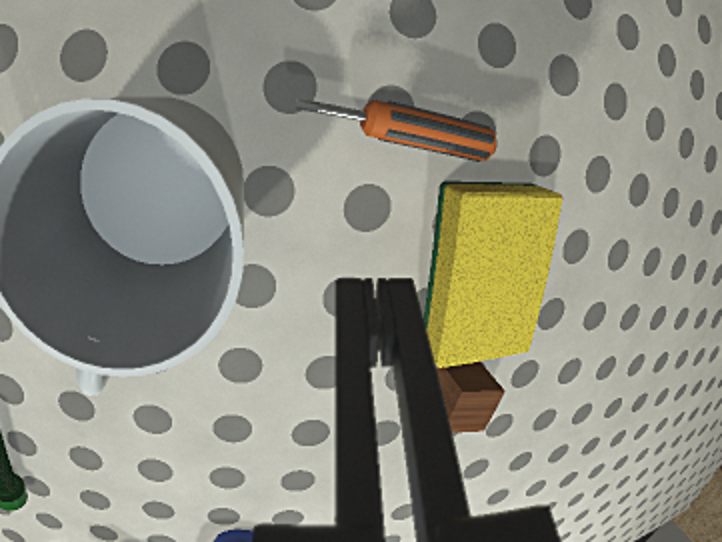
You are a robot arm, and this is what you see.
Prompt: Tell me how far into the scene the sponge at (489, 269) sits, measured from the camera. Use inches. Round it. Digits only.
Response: 9

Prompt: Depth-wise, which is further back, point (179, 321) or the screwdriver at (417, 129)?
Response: screwdriver at (417, 129)

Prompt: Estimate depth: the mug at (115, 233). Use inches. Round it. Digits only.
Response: 7

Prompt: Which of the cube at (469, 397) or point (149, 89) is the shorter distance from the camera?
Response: point (149, 89)

